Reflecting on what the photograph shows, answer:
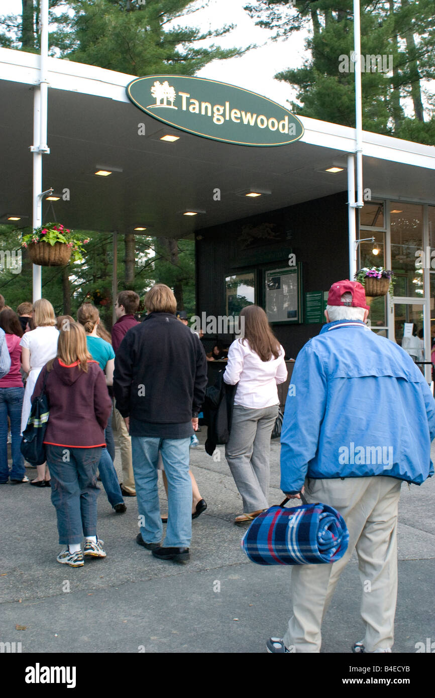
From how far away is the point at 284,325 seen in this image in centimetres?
1433

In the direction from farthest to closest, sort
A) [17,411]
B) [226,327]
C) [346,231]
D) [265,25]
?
1. [265,25]
2. [226,327]
3. [346,231]
4. [17,411]

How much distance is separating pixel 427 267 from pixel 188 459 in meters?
11.2

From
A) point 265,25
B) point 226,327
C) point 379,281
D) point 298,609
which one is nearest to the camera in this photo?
point 298,609

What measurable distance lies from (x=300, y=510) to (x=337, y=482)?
21cm

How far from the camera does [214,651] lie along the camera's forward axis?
10.6ft

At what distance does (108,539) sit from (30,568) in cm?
76

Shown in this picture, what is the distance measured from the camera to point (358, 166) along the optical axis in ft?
33.0

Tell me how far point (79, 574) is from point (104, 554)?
0.98 ft

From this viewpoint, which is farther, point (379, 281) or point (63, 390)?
point (379, 281)

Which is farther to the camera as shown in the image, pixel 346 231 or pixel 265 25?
pixel 265 25

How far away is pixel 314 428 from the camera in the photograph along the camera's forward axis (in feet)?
9.37

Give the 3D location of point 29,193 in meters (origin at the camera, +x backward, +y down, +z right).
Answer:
(-13.38, -3.18, -3.82)

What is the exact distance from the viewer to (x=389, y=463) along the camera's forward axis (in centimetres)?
285

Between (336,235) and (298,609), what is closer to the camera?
(298,609)

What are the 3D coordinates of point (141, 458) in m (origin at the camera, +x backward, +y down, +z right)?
(-4.71, 0.78, -0.54)

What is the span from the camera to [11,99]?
816cm

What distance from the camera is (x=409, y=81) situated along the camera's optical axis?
21531 millimetres

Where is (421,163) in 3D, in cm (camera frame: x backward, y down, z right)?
(-1118, -316, 348)

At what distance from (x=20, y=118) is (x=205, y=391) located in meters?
5.76

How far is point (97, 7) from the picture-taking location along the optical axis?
60.7 ft

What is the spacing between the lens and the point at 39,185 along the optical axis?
7828mm

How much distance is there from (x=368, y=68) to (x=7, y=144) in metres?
12.9
